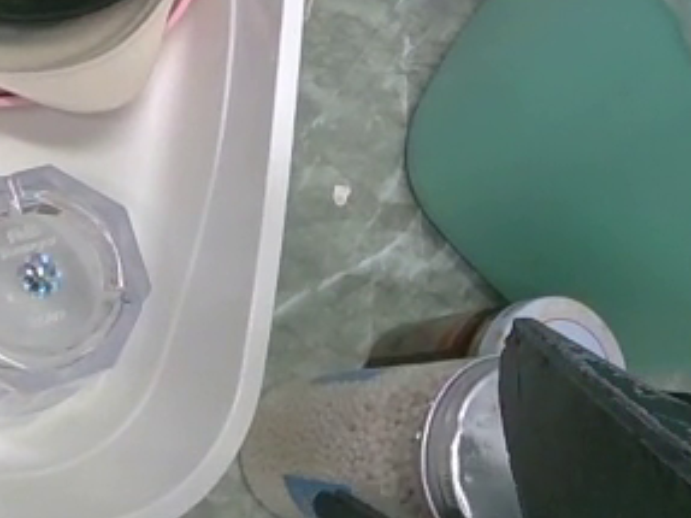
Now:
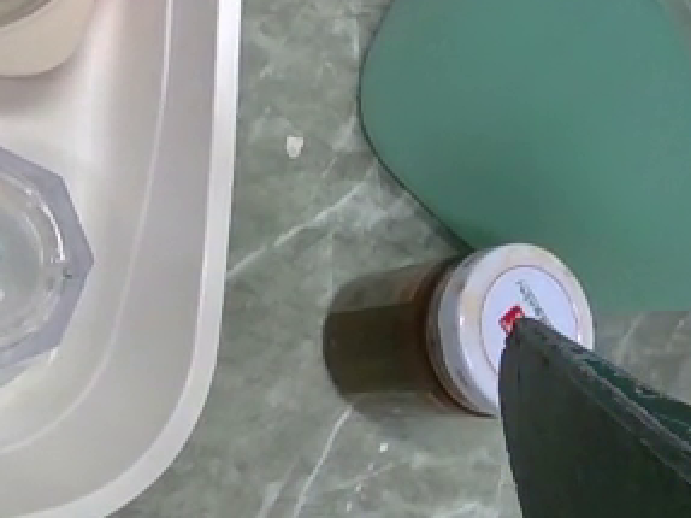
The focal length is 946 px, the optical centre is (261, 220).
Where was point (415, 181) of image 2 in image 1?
[458, 235]
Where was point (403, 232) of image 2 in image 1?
[443, 284]
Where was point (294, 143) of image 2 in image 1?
[342, 191]
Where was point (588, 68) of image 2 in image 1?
[631, 130]
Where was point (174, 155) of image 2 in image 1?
[229, 194]
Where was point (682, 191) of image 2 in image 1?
out of view
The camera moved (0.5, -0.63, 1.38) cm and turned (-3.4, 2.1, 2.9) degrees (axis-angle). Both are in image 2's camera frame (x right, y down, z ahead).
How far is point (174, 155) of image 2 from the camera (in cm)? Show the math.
In image 1: (229, 194)
Lens distortion: small
Without the rotation = (229, 194) rotated by (3.4, -2.1, -2.9) degrees = (191, 140)
Parallax in x = 191 - 174 = 17 px
Pixels from centre = 191 - 261 = -70 px
Depth = (focal length × move right - pixels from centre × move ahead) / parallax = (946 × 0.5 - (-70) × 1.38) / 17 = (473 - (-96.6)) / 17 = 569.6 / 17 = 33.5 cm
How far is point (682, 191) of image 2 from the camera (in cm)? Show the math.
In image 1: out of view, so can't triangulate
Depth ≈ 31.3 cm
